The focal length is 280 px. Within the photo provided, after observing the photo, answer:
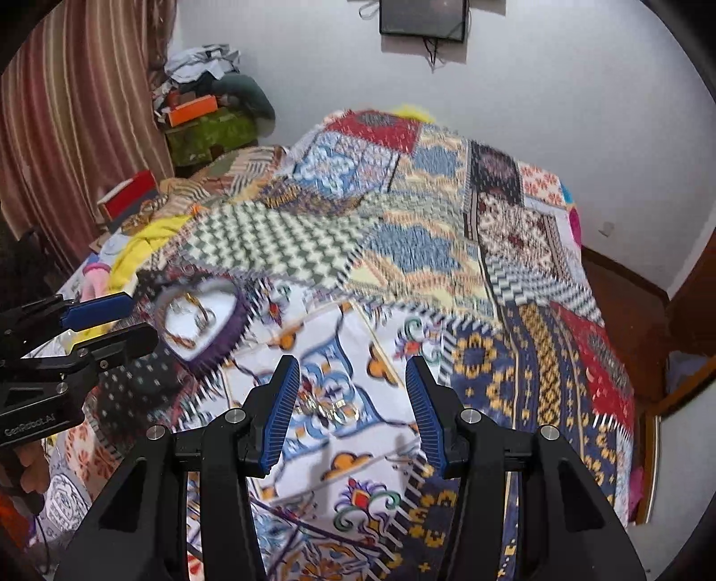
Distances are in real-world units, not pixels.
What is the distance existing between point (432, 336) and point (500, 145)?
136.9 centimetres

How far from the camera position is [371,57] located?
1.01 meters

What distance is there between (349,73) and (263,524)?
65.11 inches

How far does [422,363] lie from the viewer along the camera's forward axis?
108 millimetres

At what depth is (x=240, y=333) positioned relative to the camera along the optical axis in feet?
0.88

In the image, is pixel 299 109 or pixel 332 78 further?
pixel 299 109

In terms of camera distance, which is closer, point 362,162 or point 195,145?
point 362,162

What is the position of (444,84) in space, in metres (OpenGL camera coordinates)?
(0.463, 1.024, -0.992)

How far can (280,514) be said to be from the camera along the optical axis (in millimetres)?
152

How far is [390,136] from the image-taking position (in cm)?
62.7

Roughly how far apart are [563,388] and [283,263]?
0.31 m

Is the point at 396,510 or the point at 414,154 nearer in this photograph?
the point at 396,510

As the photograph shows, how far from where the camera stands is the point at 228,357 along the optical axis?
0.25m

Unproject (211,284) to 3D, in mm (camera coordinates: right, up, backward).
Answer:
(-147, 12, -271)

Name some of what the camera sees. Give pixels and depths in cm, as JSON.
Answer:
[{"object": "bedspread", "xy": [447, 267], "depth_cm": 32.5}, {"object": "heart-shaped box", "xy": [201, 322], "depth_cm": 24.7}]

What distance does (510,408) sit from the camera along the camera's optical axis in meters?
0.17

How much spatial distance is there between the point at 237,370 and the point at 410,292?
0.603 feet

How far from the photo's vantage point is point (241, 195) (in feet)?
1.98
